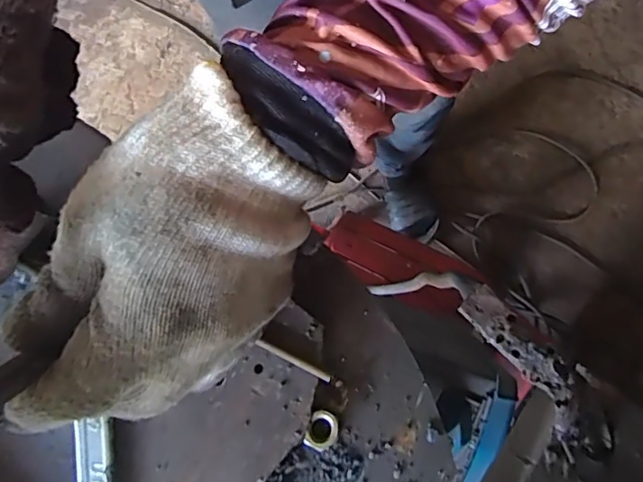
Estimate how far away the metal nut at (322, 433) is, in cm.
27.5
